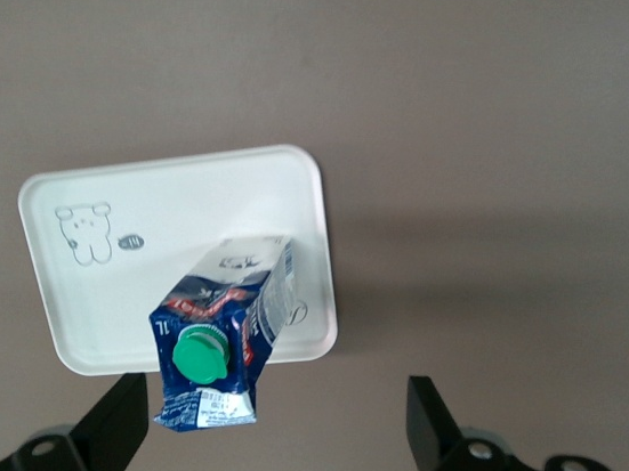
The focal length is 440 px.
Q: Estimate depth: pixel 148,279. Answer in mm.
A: 467 millimeters
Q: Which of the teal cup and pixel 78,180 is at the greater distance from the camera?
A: Not in the image
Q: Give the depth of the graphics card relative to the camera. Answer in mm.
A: No graphics card in view
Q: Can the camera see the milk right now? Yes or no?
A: Yes
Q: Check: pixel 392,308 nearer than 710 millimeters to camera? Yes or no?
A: Yes
